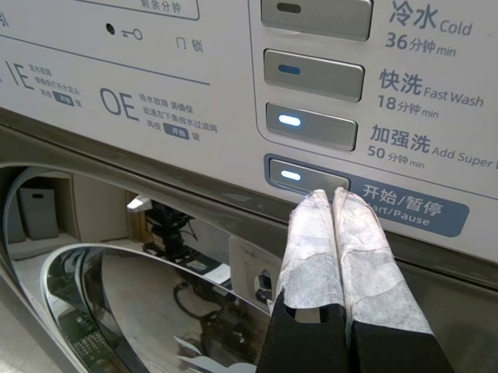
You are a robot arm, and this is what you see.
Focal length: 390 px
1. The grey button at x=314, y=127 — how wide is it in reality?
Probably around 0.011 meters.
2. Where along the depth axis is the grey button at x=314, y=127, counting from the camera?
It's about 0.141 meters away.
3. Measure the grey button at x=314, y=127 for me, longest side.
0.035 meters, roughly.
